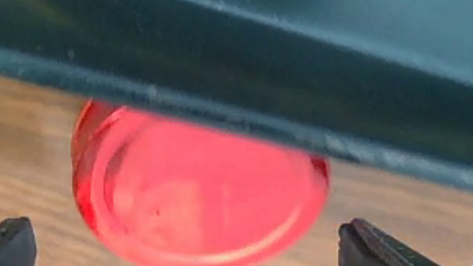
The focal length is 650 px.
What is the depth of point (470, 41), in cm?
14.4
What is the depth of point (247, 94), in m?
0.134
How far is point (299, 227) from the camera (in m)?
0.175
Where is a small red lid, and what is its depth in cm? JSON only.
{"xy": [181, 197], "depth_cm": 16.2}
